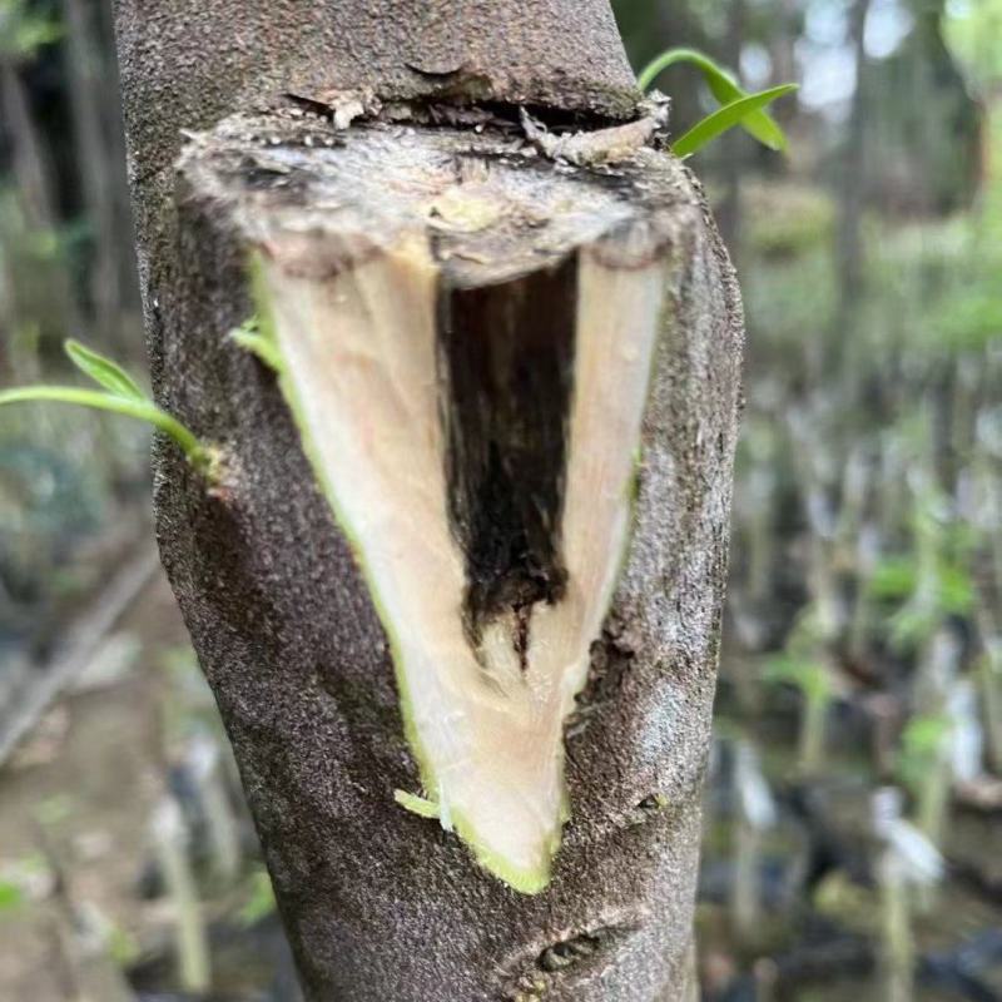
Question: Is the separation between the blackened resinous wood and the camera under 3 inches? (yes/no)
Answer: no

Question: Need depth of the cut edge of bark from the camera. No need to be exact.
Answer: 6 inches

Question: What's the camera's distance to the spot at pixel (x=524, y=102)? No need to be exact.
Answer: 7 inches

Question: How far is the spot at pixel (x=646, y=697) from where the picture was taken? No need to be exact.
Answer: 7 inches

